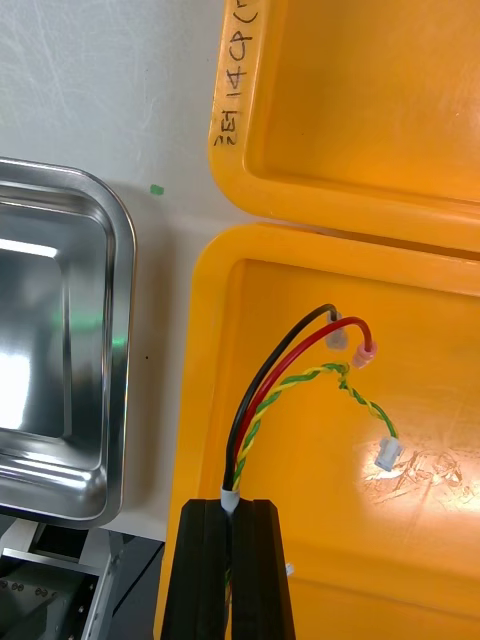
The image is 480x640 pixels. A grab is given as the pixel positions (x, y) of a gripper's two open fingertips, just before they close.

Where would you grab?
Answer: [[348, 375], [375, 318]]

